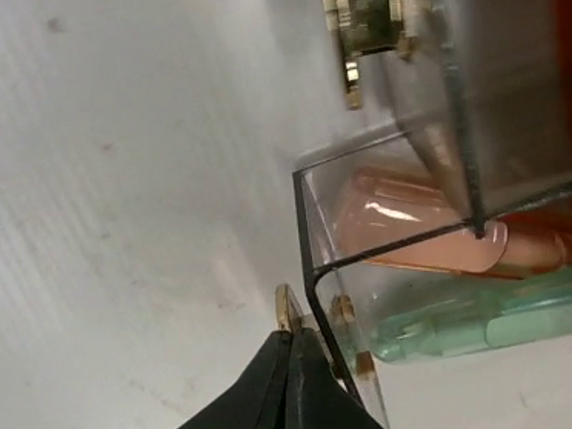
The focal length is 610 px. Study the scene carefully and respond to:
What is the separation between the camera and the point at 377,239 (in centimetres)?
17.1

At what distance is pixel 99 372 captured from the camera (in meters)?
0.201

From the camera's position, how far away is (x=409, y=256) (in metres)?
0.179

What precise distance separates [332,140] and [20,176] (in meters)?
0.086

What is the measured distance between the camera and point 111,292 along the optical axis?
0.617ft

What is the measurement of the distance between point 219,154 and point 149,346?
71 mm

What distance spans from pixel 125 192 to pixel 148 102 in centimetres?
2.7

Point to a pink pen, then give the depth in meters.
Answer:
(437, 242), 0.176 meters

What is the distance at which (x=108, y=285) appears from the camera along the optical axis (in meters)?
0.186

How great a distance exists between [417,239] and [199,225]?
0.063 metres

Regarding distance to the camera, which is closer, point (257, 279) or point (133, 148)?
point (133, 148)

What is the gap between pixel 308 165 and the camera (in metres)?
0.176

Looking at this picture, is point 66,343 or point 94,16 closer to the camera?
point 94,16

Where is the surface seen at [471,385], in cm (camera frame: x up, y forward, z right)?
(-6.5, 22.2, 7.0)

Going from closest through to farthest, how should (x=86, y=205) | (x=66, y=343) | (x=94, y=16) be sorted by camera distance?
1. (x=94, y=16)
2. (x=86, y=205)
3. (x=66, y=343)

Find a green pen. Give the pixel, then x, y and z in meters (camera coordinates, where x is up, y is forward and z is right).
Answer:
(514, 314), at (-0.030, 0.175, 0.068)

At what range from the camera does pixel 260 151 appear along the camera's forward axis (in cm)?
17.3

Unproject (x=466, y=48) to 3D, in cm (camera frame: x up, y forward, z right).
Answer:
(4.4, 16.4, 4.8)

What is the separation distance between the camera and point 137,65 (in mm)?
159
